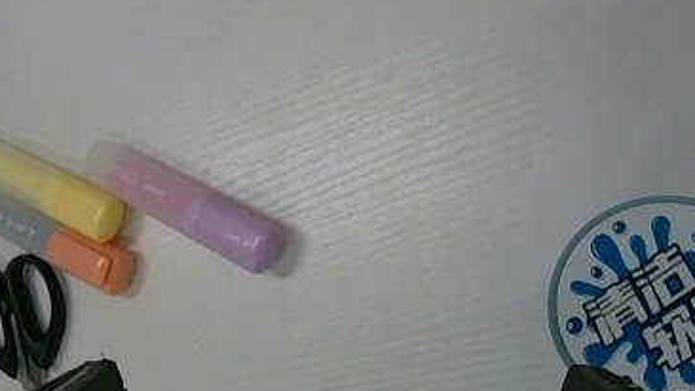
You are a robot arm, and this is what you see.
**Question:** If a robot mixed up left and right and fetched what it thought was the right one of the black-handled scissors and the pink highlighter at (x=215, y=221) in this image, which would it bring, the pink highlighter at (x=215, y=221) or the black-handled scissors?
**Answer:** The black-handled scissors

**Question:** If this photo were placed immediately to the right of another photo, would the yellow highlighter at (x=50, y=188) be closer to the join than to this photo's outer edge?
**Answer:** Yes

**Question:** Discarding the one that sits higher in the picture, which of the yellow highlighter at (x=50, y=188) or the black-handled scissors is kept?
**Answer:** The black-handled scissors

**Question:** Rotating the picture 90 degrees counterclockwise, which would sit farther right, the yellow highlighter at (x=50, y=188) or the black-handled scissors?
**Answer:** The black-handled scissors

**Question:** Suppose the black-handled scissors is centered in the frame; which way should the camera turn to center the pink highlighter at (x=215, y=221) instead, left or right?
**Answer:** Right

**Question:** Which side should I shove the yellow highlighter at (x=50, y=188) from, right or left, so it slides out of the frame across the more distant side edge?
**Answer:** Left

